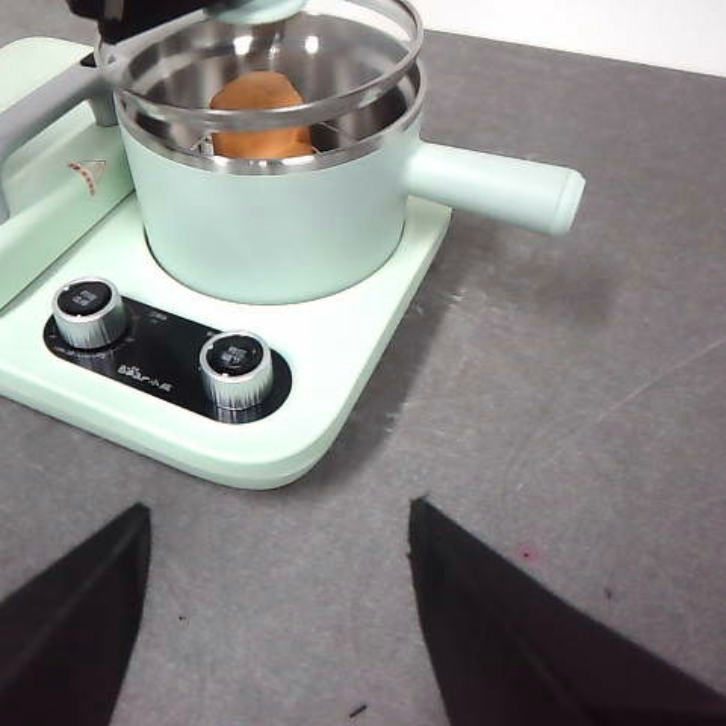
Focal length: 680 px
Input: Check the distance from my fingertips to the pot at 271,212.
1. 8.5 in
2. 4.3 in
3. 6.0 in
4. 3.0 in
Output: 1
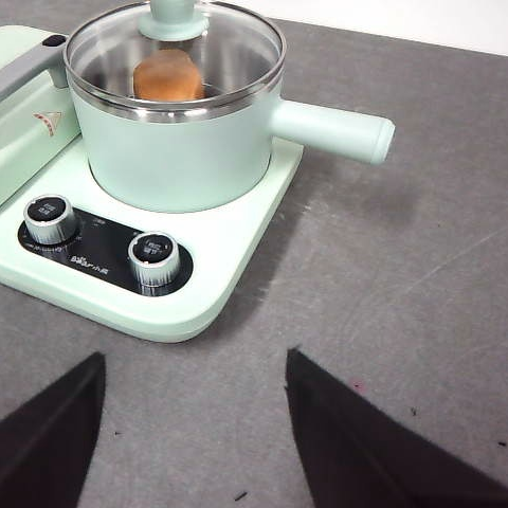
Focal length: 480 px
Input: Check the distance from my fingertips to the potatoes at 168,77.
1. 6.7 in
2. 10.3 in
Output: 2
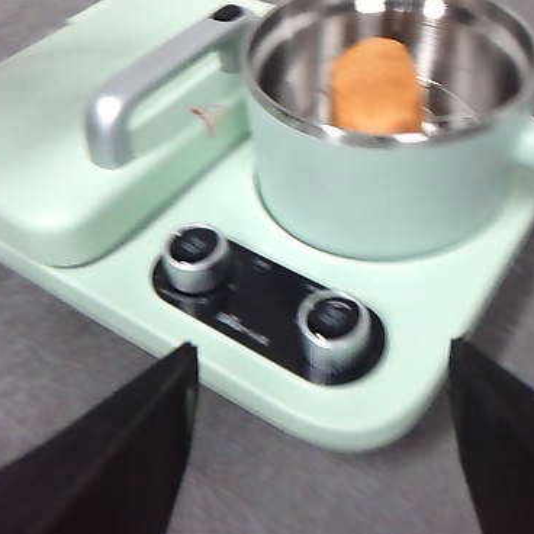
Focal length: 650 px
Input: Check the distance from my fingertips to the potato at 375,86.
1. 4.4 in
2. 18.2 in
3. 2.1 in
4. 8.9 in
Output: 4
